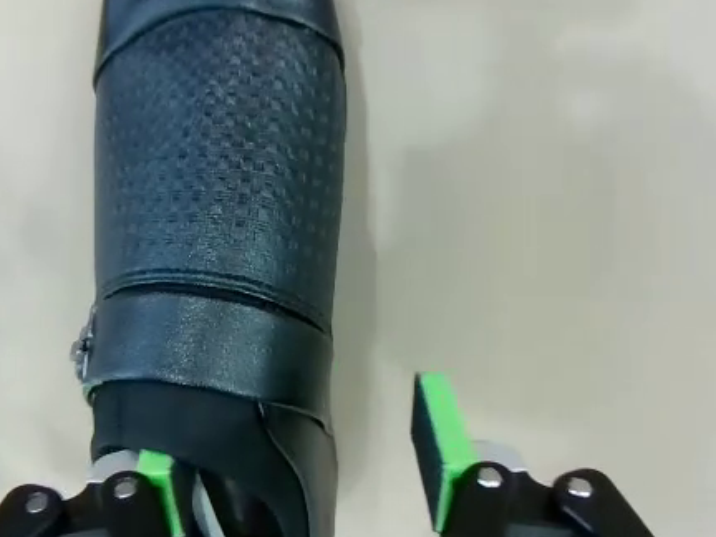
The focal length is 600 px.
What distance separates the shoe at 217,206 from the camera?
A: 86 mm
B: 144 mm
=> B
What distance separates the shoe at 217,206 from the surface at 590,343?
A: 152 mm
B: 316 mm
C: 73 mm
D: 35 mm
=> A
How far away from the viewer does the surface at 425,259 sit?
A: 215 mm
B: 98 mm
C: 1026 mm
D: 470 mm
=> A
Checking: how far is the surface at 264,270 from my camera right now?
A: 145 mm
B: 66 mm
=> A
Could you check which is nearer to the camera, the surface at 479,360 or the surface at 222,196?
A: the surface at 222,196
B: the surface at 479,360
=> A
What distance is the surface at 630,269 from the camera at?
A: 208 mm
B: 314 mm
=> A
